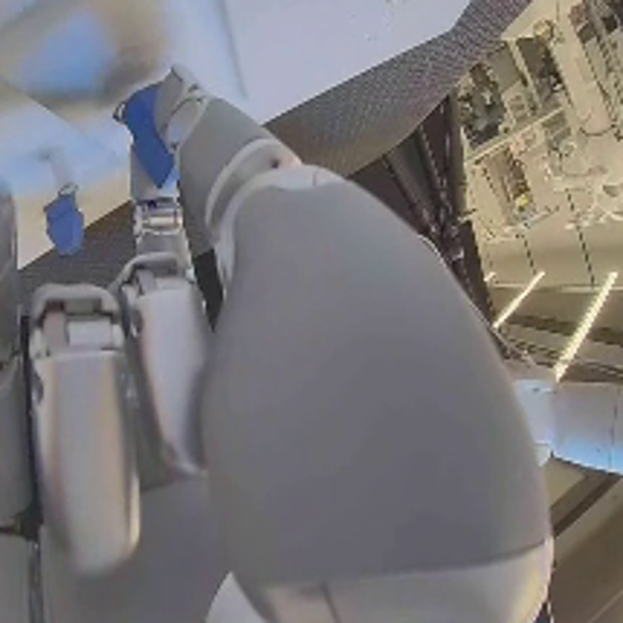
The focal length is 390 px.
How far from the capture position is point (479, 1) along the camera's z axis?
0.224 meters

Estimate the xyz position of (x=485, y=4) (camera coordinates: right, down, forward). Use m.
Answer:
(0.133, -0.170, 0.235)

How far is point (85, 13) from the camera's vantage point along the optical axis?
0.255 feet

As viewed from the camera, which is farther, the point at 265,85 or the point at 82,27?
the point at 265,85

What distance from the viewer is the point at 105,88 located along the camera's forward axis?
0.366 feet

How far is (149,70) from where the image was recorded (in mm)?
117

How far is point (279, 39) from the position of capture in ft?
0.472

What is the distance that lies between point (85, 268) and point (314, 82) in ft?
0.910

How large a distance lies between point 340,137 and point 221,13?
0.974 feet

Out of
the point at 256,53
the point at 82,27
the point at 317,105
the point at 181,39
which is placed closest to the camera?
the point at 82,27

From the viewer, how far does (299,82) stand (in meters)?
0.201

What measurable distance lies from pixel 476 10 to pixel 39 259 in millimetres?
364

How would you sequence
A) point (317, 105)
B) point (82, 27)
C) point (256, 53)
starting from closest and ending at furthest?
point (82, 27) < point (256, 53) < point (317, 105)

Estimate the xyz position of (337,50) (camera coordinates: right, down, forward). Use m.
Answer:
(0.017, -0.108, 0.186)

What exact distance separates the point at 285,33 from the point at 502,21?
0.826ft

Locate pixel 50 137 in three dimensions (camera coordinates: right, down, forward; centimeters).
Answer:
(-10.6, -5.6, 12.9)

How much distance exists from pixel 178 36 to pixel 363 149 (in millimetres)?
439

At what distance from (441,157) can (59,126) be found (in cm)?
70.3

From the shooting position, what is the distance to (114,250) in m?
0.346

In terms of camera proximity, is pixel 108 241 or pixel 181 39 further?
pixel 108 241

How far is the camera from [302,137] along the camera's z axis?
1.074 ft

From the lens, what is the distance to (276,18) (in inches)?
5.05
